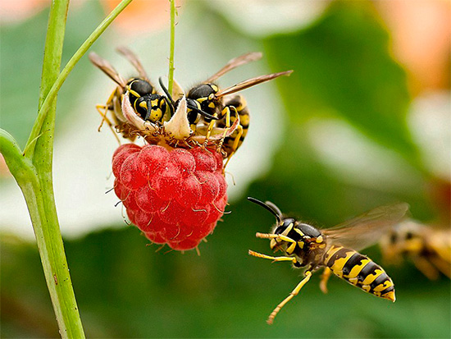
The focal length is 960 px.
width of the red raspberry?
Answer:
0.012 m
What is the distance between the wasp at (333, 249) and the red raspberry at (170, 192), measured point to point?
Answer:
0.024 m
How long is the wasp at (333, 249) in reality?
A) 0.155 m
B) 0.017 m
C) 0.035 m
D) 0.074 m
Answer:
B
How far into the scene is the wasp at (333, 249), counting from the camera?
A) 0.070 m
B) 0.109 m
C) 0.045 m
Answer:
B
